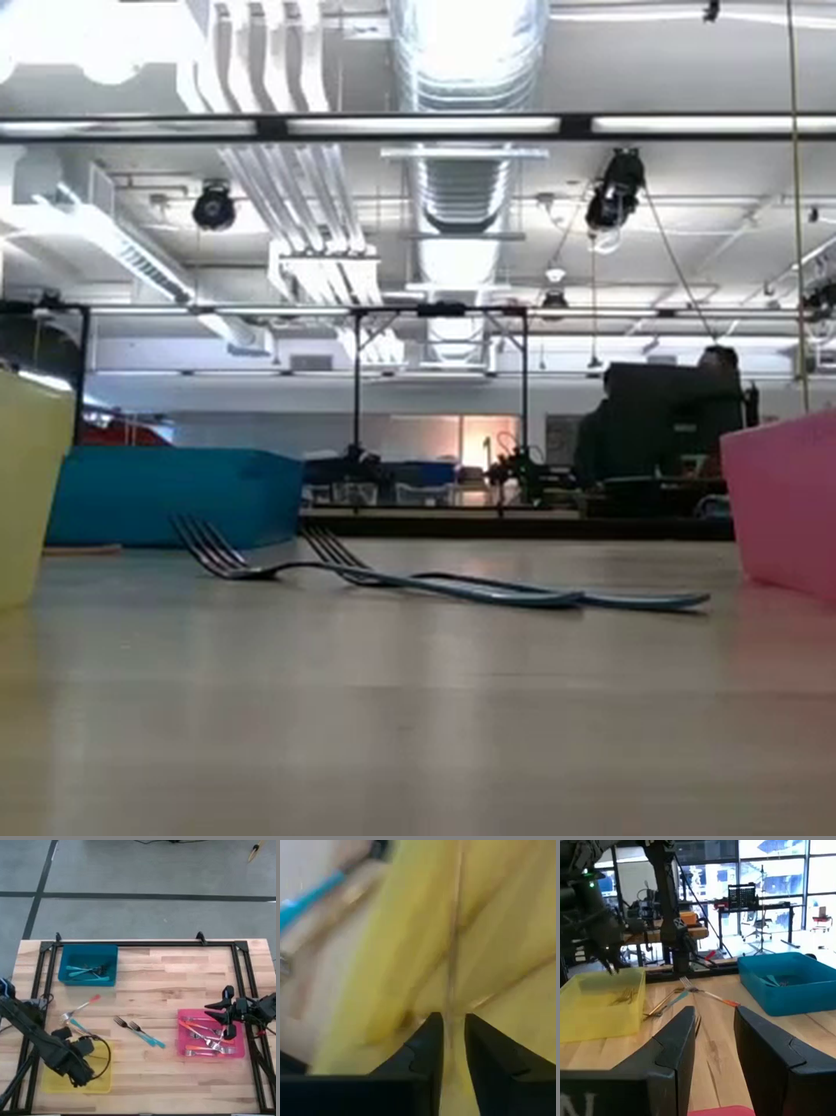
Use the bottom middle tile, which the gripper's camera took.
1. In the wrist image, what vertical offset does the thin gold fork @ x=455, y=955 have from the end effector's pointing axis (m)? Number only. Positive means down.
-0.007
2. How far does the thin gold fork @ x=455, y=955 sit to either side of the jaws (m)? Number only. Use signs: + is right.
+0.008
